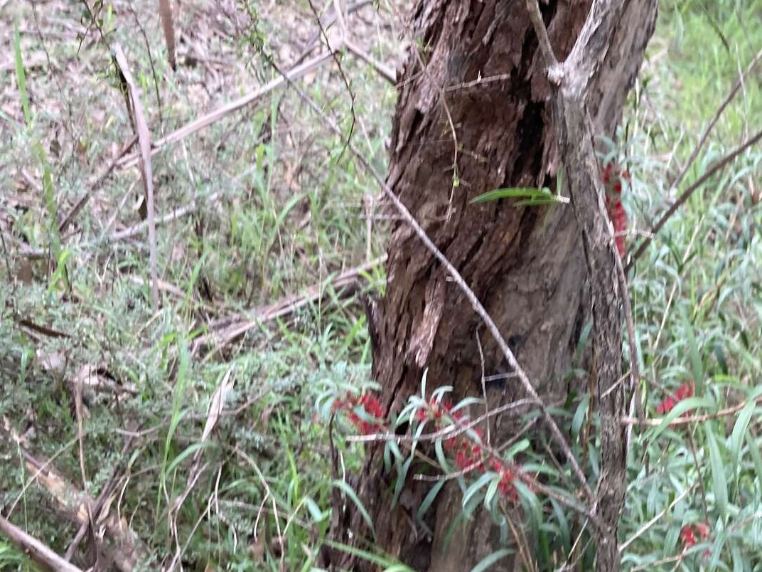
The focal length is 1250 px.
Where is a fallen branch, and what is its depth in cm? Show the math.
Location: (143, 161)
Edge pixels: (116, 42), (157, 307)
Apparent size = √((157 − 116)² + (307 − 42)²) = 268 px
True size ≈ 30.2 cm
Distance = focal length × true size / apparent size = 1250 × 30.2 / 268 = 140.9 cm
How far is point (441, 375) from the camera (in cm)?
115.0
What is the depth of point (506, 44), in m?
1.013
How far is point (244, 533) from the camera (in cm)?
140.3
